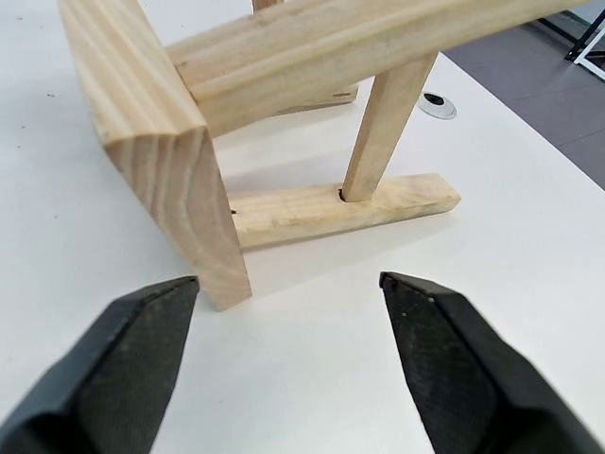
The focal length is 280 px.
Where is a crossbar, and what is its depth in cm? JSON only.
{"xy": [383, 127], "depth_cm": 17.2}
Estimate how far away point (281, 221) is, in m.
0.202
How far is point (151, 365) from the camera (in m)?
0.071
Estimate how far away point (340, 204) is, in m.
0.218
